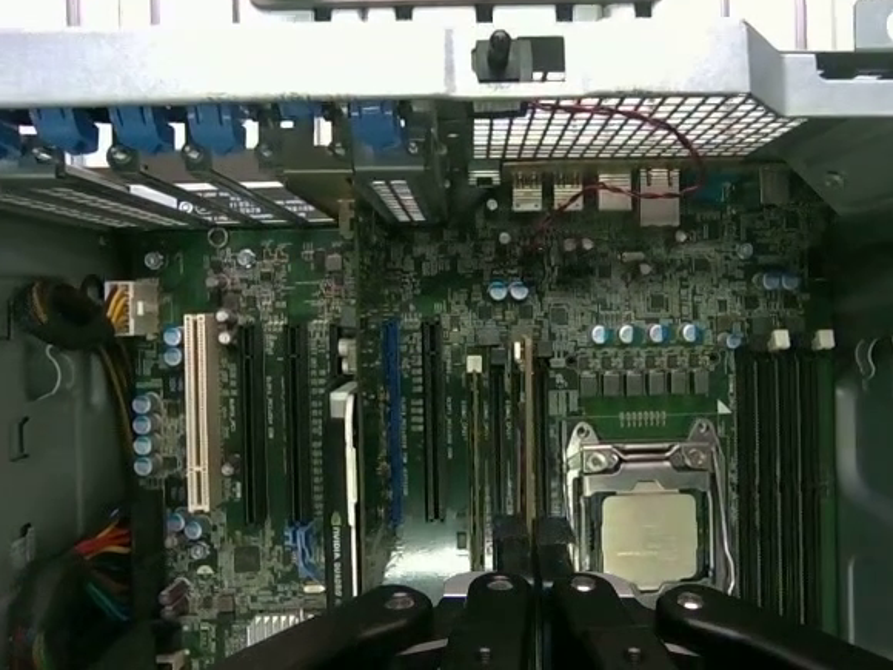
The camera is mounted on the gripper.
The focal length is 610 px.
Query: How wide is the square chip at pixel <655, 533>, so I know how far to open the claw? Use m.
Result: Something like 0.044 m.
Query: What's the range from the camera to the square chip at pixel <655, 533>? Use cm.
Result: Depth: 27.3 cm.
